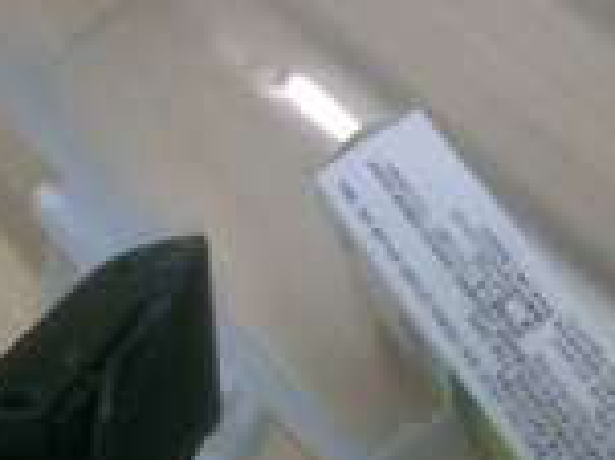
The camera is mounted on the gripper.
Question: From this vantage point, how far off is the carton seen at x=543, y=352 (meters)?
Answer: 0.158 meters

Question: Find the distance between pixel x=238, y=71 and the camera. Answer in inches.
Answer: 12.5 inches

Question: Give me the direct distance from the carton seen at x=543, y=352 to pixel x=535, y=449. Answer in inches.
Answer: 0.7 inches

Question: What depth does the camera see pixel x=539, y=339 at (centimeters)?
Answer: 15.9 centimeters

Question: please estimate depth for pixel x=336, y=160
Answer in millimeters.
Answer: 184 millimeters

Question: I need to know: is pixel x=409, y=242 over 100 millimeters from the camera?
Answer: Yes

